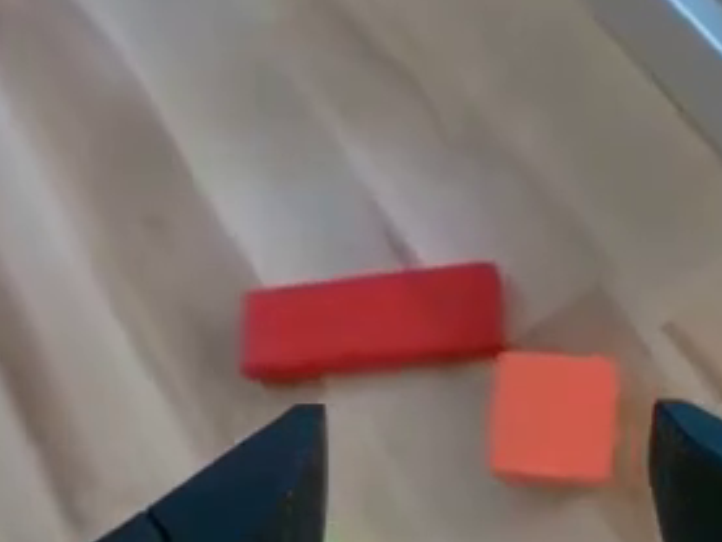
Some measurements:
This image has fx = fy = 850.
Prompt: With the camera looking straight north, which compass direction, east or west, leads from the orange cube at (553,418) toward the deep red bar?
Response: West.

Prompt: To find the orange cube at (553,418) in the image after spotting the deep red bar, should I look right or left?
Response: Right.

